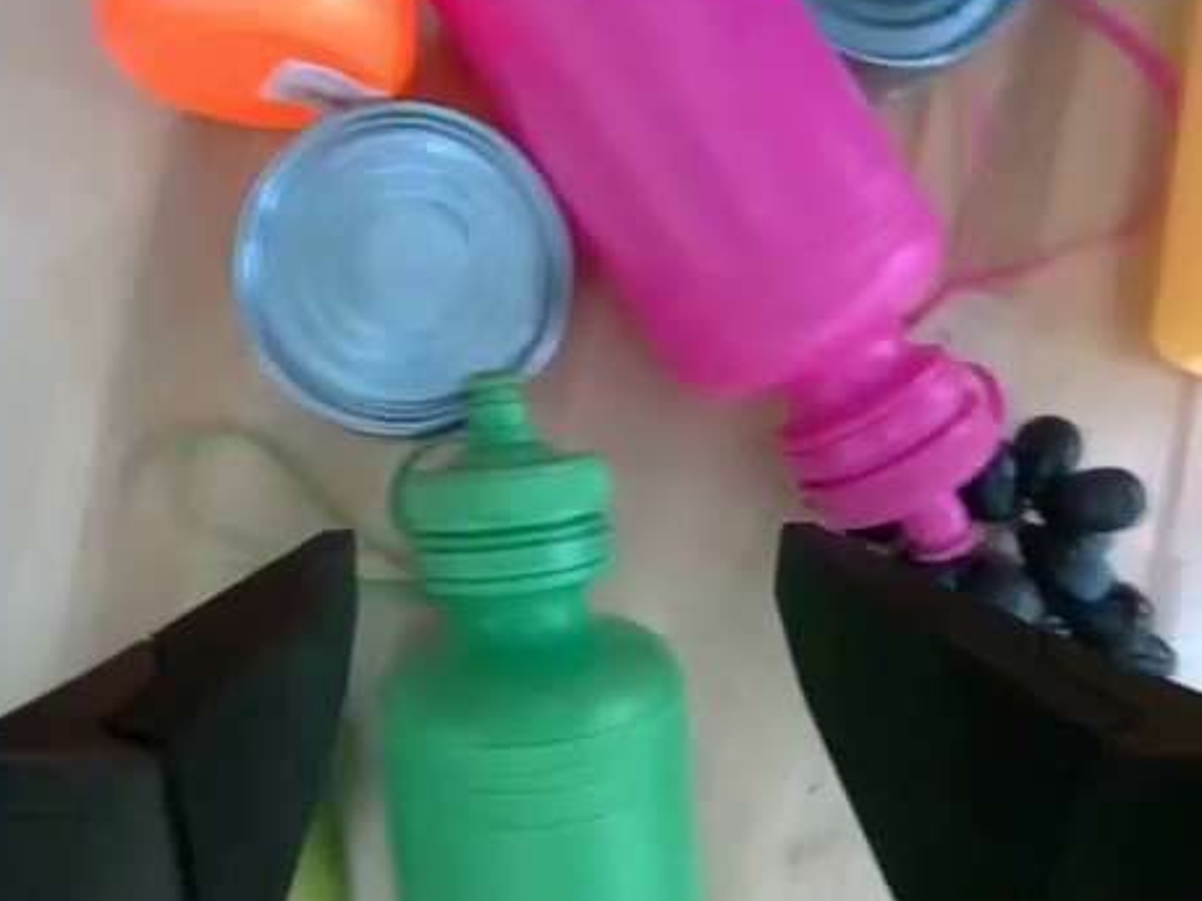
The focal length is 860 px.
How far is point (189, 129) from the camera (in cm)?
23.6
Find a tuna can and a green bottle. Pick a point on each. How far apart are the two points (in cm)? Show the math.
Tuna can: at (401, 268), depth: about 21.1 cm
Green bottle: at (525, 726), depth: about 18.0 cm
Gap in the image plane: about 10.7 cm
Depth gap = 21.1 - 18.0 = 3.1 cm
Distance = sqrt(gap in the image plane^2 + depth gap^2) = sqrt(10.7^2 + 3.1^2) = 11.1 cm
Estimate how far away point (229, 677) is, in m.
0.067
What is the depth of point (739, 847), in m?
0.247
